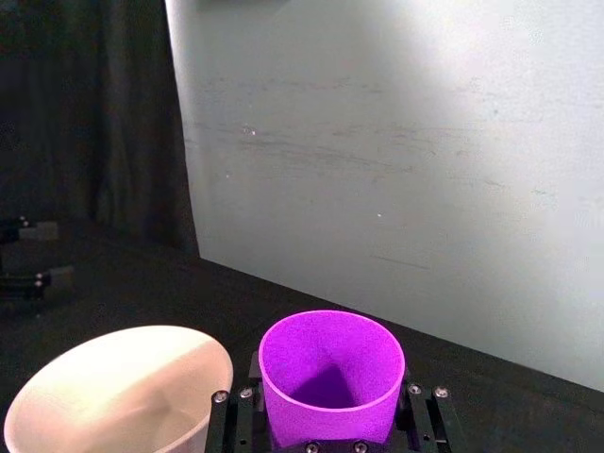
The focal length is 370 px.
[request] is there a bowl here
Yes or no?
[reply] yes
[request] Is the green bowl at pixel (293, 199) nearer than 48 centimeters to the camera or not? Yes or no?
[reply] I can't find the green bowl in this picture.
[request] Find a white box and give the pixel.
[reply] I don't see any white box in this image.
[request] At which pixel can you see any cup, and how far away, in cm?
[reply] (330, 378), 16.4 centimeters
